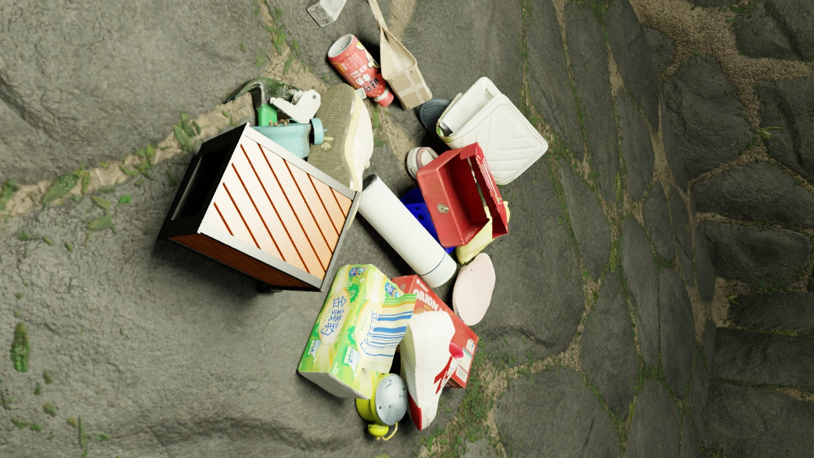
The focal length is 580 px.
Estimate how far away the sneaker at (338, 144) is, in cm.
95.6
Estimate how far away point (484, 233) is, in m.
1.21
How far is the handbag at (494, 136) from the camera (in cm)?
113.5
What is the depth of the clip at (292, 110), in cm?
89.0
